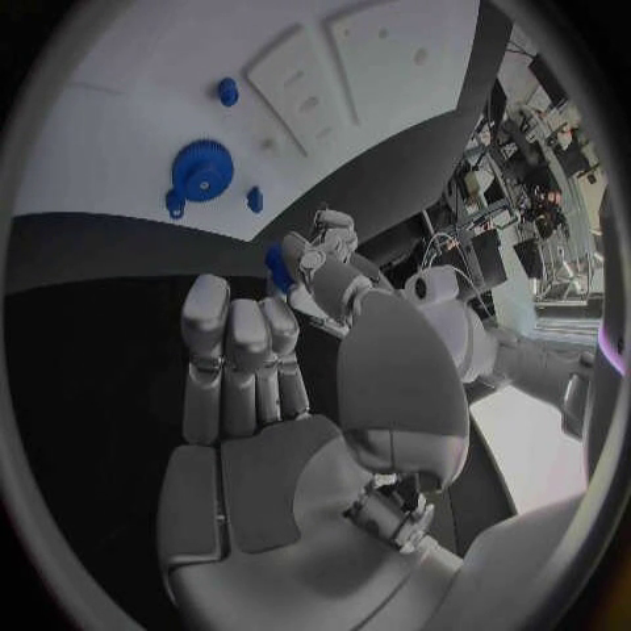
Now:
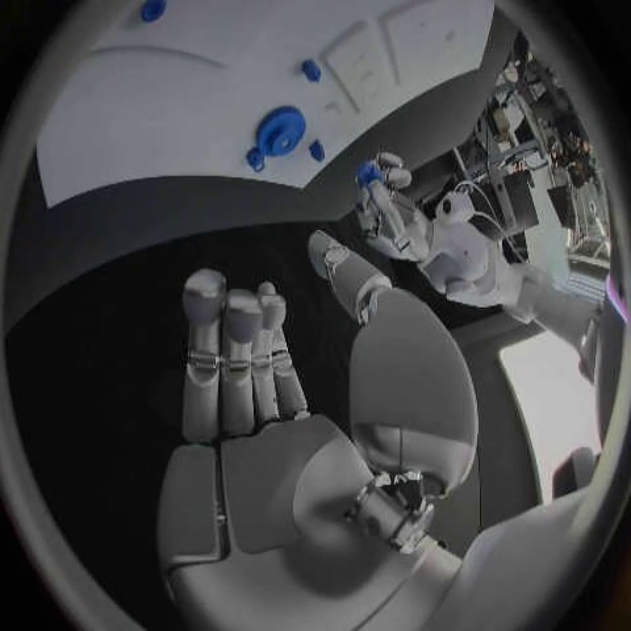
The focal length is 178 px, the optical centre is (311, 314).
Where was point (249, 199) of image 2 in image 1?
[183, 247]
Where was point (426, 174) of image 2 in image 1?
[395, 238]
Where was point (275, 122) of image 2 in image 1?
[191, 159]
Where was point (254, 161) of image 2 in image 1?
[171, 204]
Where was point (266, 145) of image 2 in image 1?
[182, 186]
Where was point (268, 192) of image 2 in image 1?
[207, 242]
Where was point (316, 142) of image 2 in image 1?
[254, 189]
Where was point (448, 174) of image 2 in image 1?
[417, 237]
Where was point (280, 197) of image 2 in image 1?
[223, 250]
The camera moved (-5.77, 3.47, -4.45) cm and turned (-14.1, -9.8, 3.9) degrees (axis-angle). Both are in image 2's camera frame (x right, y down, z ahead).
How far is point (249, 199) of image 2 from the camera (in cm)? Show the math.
In image 1: (183, 247)
Lens distortion: too large to triangulate
Estimated depth ≈ 28.0 cm
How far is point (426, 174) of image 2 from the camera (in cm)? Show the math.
In image 1: (395, 238)
Lens distortion: too large to triangulate
Estimated depth ≈ 99.2 cm
